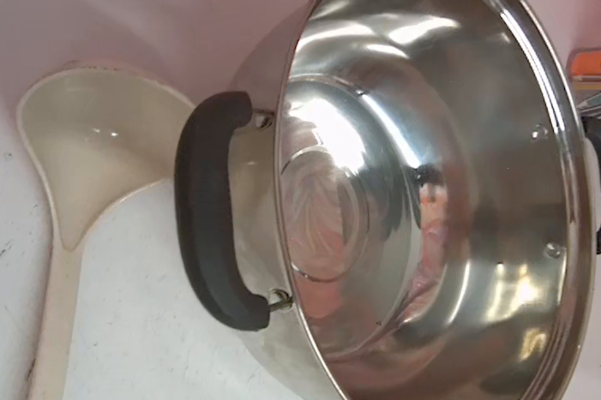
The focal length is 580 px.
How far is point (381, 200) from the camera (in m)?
0.426
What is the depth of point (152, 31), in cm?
33.1
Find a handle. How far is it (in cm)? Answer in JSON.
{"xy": [224, 111], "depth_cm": 21.5}
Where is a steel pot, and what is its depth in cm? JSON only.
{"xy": [383, 190], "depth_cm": 42.8}
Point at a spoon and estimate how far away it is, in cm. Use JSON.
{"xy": [98, 115], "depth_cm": 30.6}
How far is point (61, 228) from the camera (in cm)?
29.2
